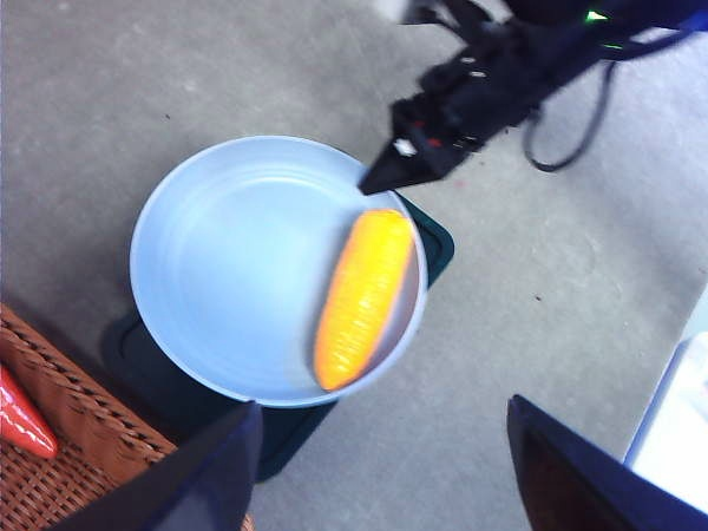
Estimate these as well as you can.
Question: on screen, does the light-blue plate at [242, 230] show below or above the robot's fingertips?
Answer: In the 2D image, the light-blue plate at [242, 230] is above the robot's fingertips.

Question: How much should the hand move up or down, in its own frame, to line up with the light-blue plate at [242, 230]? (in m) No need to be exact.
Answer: Shift 0.04 metres down.

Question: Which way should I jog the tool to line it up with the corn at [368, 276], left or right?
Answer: Left, no doubt.

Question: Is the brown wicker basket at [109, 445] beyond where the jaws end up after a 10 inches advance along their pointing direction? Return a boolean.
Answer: false

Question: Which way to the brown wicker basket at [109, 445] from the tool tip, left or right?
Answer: Left.

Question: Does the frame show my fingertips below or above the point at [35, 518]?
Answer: The fingertips appear above the point at [35, 518] in the frame.

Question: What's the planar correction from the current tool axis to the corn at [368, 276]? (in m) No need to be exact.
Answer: Shift 0.01 metres left and 0.07 metres down.

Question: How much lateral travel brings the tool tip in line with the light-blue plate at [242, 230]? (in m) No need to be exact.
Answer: My estimate is 0.12 metres left.

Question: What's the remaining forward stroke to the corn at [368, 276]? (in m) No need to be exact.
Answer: 0.28 metres along the approach axis.

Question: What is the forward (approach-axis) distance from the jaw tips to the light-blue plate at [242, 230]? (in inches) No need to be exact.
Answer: Close to 13 inches.

